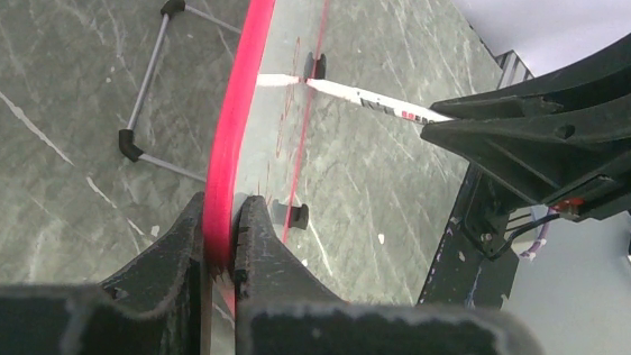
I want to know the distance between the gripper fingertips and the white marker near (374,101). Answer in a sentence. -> Measured at the fingertips, my distance to the white marker near (374,101) is 175 mm.
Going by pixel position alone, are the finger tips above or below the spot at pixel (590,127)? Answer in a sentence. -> The finger tips appear below the spot at pixel (590,127) in the picture.
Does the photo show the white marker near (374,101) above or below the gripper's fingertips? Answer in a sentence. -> The white marker near (374,101) appears above the gripper's fingertips in the photo.
